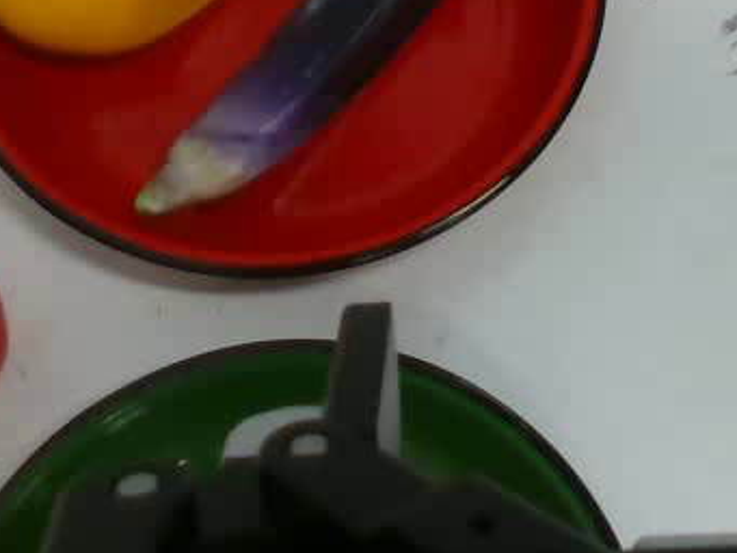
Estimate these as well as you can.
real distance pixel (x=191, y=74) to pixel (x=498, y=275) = 13.7 cm
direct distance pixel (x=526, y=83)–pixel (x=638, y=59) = 4.7 cm
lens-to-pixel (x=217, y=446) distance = 42.1 cm
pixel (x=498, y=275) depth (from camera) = 45.8 cm
